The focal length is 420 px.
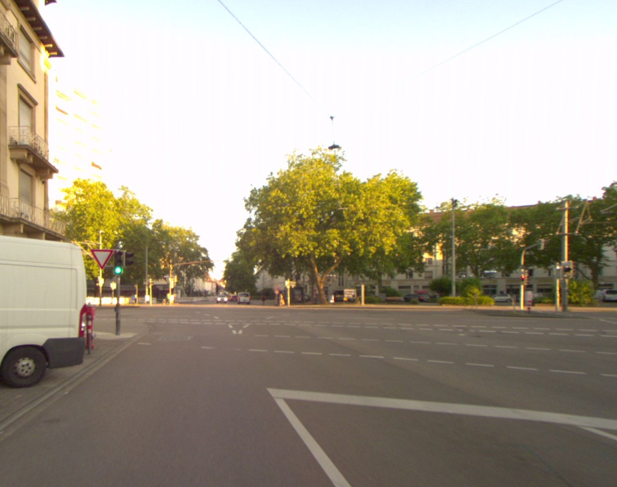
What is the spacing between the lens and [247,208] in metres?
66.9

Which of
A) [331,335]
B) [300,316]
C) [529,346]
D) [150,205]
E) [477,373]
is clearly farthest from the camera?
[150,205]

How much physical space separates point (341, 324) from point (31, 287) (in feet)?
55.1

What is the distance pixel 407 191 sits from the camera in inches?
2163

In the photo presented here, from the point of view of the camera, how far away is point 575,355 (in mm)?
13071

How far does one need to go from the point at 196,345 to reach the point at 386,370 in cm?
590

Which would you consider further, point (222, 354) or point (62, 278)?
point (222, 354)

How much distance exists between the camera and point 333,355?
11.2m

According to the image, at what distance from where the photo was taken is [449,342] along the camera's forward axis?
1479cm

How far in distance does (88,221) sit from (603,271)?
96.5m

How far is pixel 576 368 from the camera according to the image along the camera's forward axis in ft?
35.5

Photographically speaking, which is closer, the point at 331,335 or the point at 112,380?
the point at 112,380

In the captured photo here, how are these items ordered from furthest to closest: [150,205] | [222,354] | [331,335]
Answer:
[150,205], [331,335], [222,354]

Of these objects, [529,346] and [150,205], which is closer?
[529,346]

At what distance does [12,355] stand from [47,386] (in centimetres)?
128

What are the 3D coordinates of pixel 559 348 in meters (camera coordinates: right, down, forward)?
(7.01, 3.19, 14.16)

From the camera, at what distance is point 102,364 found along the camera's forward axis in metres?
8.47

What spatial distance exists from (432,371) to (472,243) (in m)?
67.9

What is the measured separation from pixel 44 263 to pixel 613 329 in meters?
21.9

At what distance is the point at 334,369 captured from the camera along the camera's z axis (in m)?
9.14

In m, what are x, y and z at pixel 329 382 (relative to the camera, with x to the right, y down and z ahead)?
(0.35, 2.54, 7.76)

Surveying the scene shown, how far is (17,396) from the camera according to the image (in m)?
5.23

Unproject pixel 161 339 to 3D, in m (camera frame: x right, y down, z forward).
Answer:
(-5.07, 3.28, 13.53)
